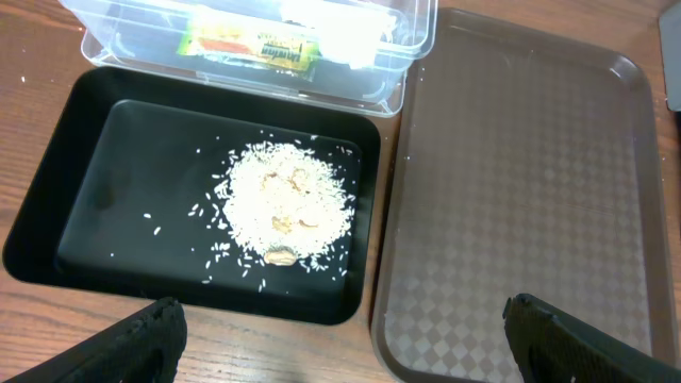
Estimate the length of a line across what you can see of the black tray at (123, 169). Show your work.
True size ≈ 27.6 cm
Edges: (37, 170), (369, 217)
Size in pixels = sqrt((369 - 37)^2 + (217 - 170)^2) = 335 px
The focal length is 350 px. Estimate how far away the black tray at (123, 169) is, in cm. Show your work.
Depth = focal length * true size / size in pixels = 350 * 27.6 / 335 = 28.8 cm
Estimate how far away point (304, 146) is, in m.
0.347
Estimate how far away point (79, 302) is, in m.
0.285
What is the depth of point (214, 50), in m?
0.313
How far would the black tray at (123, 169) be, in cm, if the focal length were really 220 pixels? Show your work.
Depth = focal length * true size / size in pixels = 220 * 27.6 / 335 = 18.1 cm
